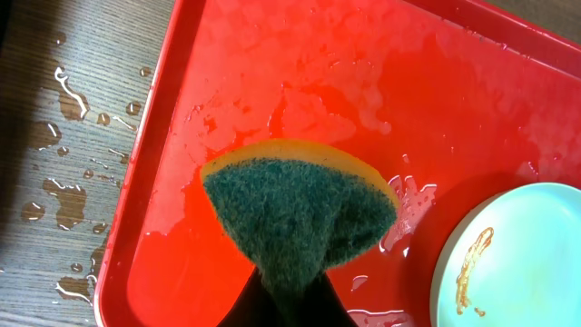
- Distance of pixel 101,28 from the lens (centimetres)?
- about 18.0 cm
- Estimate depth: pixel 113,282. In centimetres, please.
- about 17.7 cm
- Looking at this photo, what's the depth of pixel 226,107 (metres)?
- about 0.195 m
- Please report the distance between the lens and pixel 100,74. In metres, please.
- about 0.181 m
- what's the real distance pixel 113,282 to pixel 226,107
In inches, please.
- about 5.1 in
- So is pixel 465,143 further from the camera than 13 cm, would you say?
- yes
